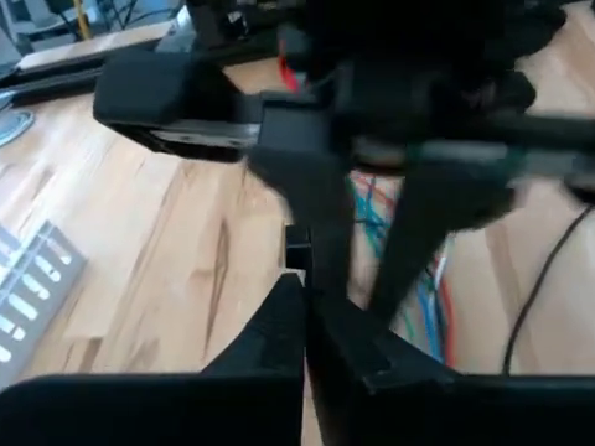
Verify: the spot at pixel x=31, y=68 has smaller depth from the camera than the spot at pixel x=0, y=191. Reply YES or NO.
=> NO
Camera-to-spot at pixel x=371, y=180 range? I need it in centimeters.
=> Roughly 27.7 cm from the viewpoint.
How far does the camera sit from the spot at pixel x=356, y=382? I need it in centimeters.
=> The depth is 6.4 cm.
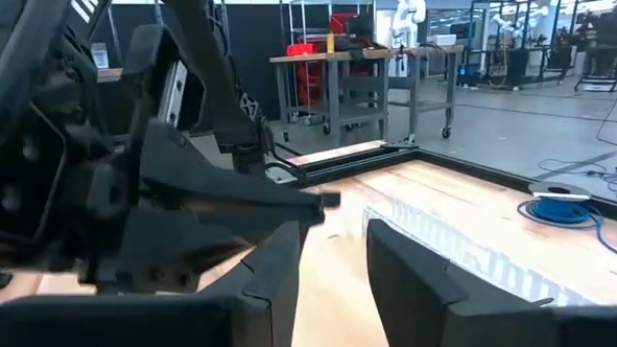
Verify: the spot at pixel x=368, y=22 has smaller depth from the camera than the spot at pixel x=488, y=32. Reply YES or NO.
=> YES
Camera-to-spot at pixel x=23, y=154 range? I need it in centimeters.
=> Roughly 11.5 cm from the viewpoint.
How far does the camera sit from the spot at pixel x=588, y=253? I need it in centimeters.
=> The depth is 39.2 cm.
